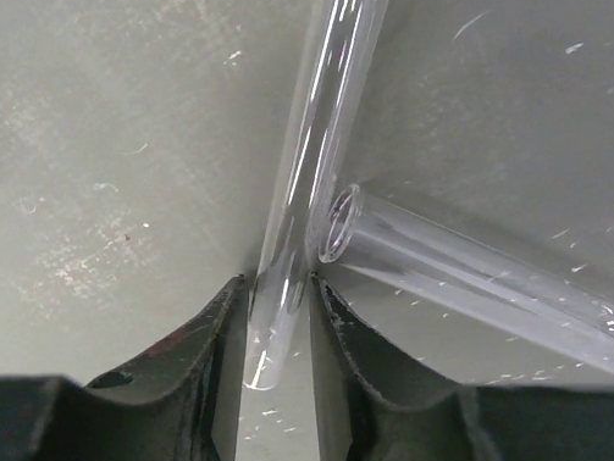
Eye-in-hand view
Seen from the camera, the surface at <549, 23> lies at a depth of 10 cm.
The depth of the surface at <422, 368> is 8 cm.
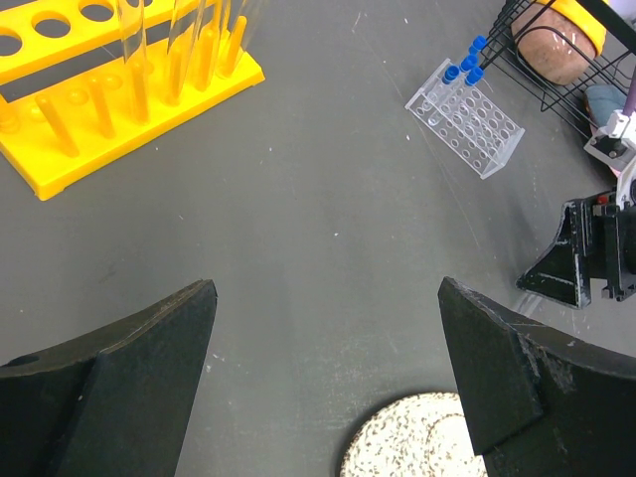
Seen from the camera, the surface at <556, 333> lies at a depth of 9 cm.
The depth of the surface at <584, 366> is 7 cm.
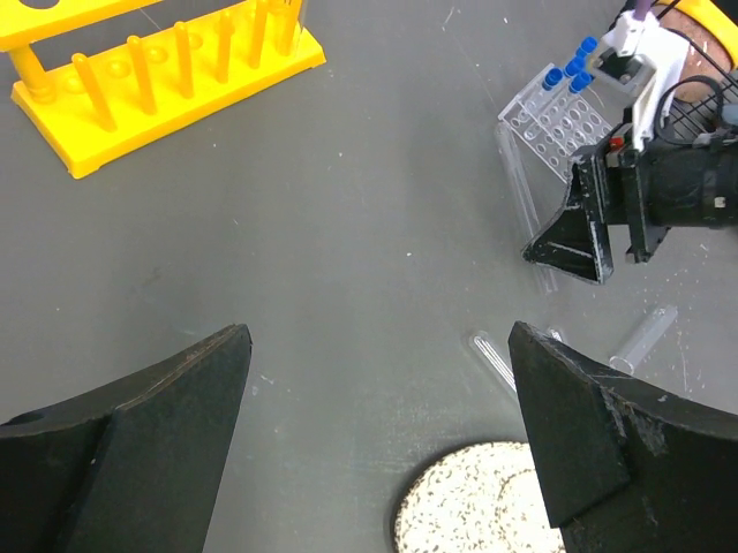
Seen from the camera, the surface at <96, 148> lies at a depth of 31 cm.
The depth of the surface at <302, 76> is 41 cm.
